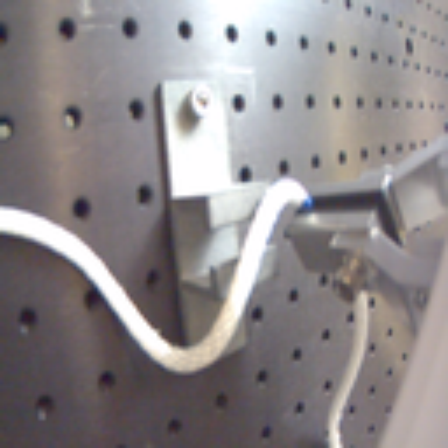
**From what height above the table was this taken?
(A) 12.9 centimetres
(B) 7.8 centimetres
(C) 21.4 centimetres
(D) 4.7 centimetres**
A

